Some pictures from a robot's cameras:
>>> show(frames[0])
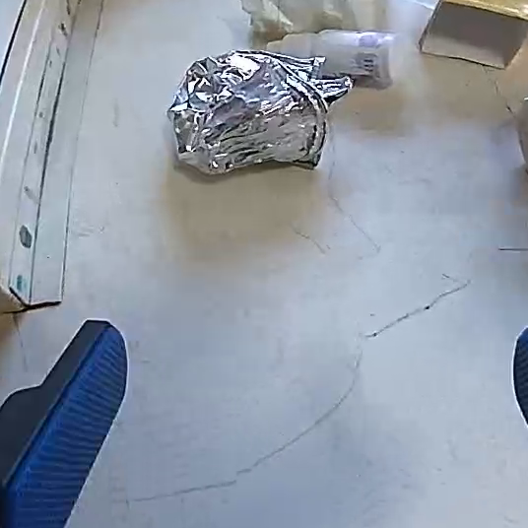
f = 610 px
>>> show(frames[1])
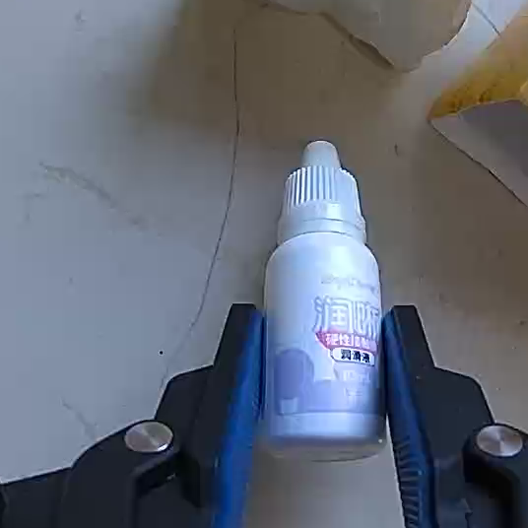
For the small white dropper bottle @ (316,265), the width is 2 cm.
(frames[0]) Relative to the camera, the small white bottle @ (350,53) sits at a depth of 30 cm.
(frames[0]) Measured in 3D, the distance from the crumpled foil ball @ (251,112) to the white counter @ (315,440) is 14 cm.
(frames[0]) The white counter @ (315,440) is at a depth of 22 cm.
